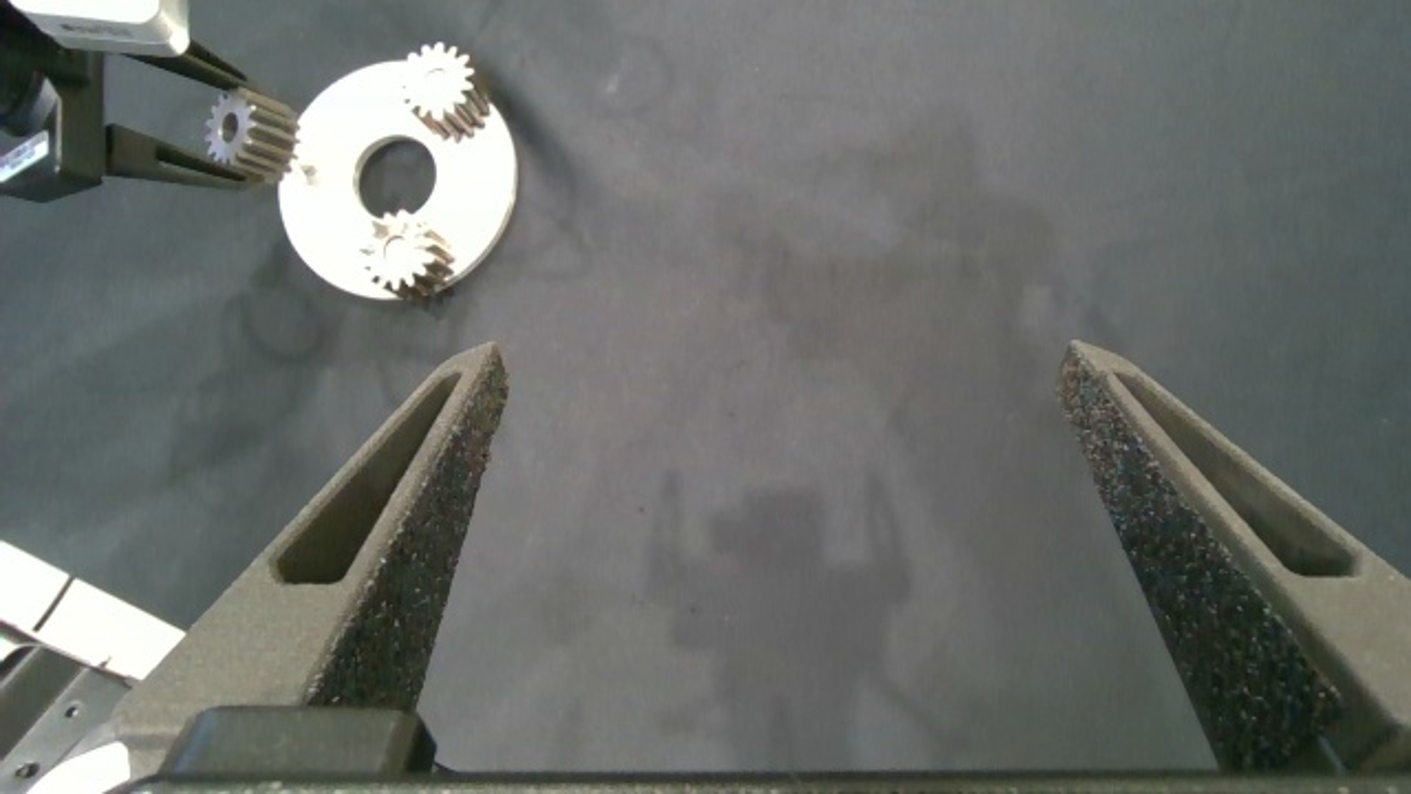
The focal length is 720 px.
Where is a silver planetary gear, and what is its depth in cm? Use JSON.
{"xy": [408, 252], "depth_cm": 38.3}
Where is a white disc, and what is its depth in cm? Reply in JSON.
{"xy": [360, 117], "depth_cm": 40.2}
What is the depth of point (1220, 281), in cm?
36.6
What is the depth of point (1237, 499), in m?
0.09
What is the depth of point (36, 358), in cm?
41.7
